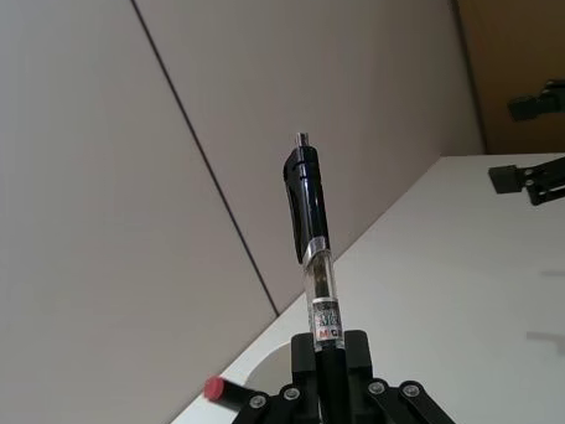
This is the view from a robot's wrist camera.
Q: depth from camera for the pen located at <311, 229>
A: The depth of the pen located at <311, 229> is 187 mm.
Q: Is the spot at <31, 291> less than 220 mm out from the lens? (Y/N)
A: N
Q: Give the depth of the spot at <496, 341> relative to the camera.
A: The depth of the spot at <496, 341> is 443 mm.
Q: Are the camera and the spot at <68, 339> separated by more than 600 mm? (Y/N)
A: N
Q: What's the camera depth reading for the spot at <120, 289>?
A: The spot at <120, 289> appears at a camera distance of 470 mm.
